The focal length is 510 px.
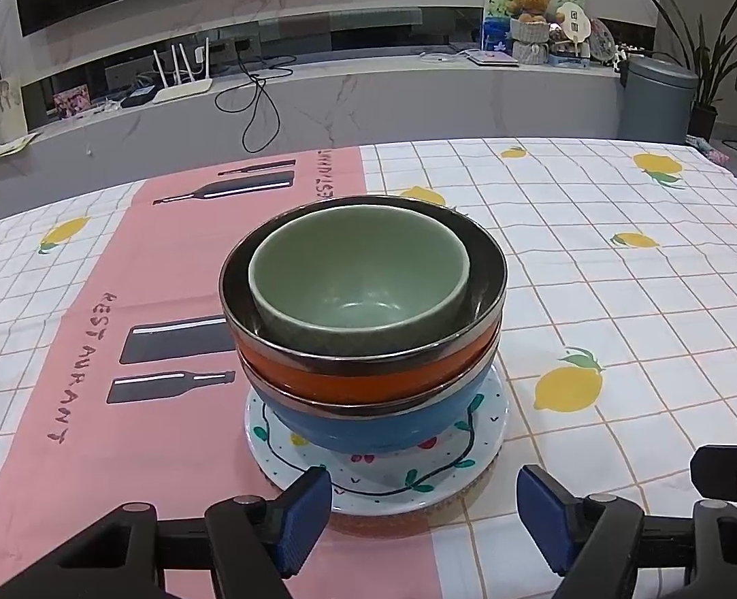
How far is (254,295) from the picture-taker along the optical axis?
207 millimetres

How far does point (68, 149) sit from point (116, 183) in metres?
0.23

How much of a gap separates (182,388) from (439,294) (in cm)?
20.5

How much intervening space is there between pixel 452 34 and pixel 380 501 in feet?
6.23

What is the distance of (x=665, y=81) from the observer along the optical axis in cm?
133.2

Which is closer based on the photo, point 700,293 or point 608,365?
point 608,365

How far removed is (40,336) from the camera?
40.2 centimetres

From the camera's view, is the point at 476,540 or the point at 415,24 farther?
the point at 415,24

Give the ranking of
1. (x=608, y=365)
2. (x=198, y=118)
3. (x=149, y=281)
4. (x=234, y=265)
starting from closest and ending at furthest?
(x=234, y=265), (x=608, y=365), (x=149, y=281), (x=198, y=118)

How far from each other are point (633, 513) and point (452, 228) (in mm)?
185

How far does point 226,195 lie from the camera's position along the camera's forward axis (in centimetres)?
57.9

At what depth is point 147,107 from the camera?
1479mm

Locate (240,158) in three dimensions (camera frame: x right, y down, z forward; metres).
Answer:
(-0.430, -0.474, 1.618)

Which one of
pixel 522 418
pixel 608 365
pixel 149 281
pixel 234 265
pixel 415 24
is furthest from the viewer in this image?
pixel 415 24

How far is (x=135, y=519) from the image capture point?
0.272ft

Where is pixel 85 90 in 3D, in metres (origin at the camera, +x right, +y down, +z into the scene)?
(-1.107, -0.828, 1.631)

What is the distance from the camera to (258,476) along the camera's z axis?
0.28 meters

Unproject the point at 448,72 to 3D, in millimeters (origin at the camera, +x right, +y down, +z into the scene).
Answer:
(240, -745, 1526)

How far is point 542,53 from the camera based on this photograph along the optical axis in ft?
5.22

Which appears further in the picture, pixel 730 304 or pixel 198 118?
pixel 198 118

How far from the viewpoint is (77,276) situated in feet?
1.57

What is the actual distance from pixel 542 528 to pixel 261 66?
185.9 centimetres

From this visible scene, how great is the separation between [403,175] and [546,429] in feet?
1.25
